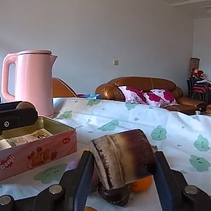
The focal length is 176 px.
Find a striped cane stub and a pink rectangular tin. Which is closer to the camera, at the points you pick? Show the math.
Striped cane stub: pixel (121, 158), depth ~ 9.9 cm
Pink rectangular tin: pixel (28, 156), depth ~ 25.1 cm
Depths: 9.9 < 25.1
Answer: striped cane stub
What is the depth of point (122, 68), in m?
3.241
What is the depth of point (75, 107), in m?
0.601
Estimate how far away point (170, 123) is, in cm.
48.2
